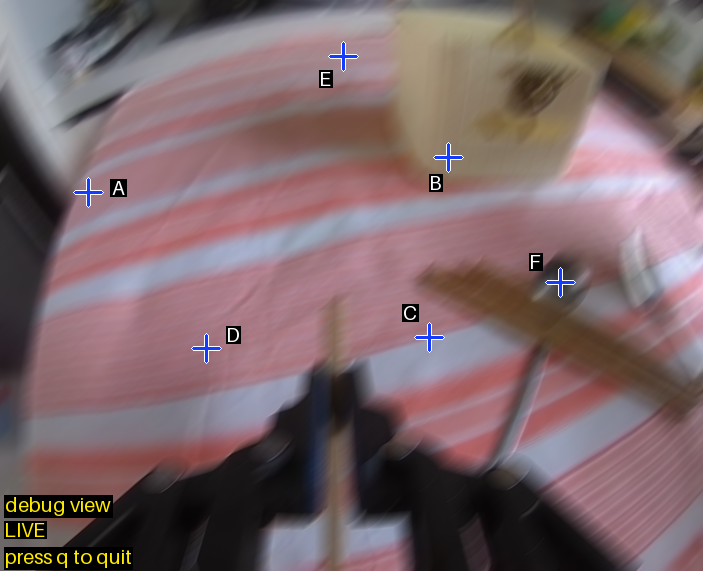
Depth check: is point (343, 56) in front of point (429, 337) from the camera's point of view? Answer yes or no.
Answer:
No
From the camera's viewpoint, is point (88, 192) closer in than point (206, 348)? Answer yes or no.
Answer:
No
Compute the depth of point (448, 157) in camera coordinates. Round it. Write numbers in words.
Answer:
Twenty-five centimetres
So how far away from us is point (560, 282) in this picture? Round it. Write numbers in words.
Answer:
Twenty centimetres
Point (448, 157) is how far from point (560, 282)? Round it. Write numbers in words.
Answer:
Thirteen centimetres
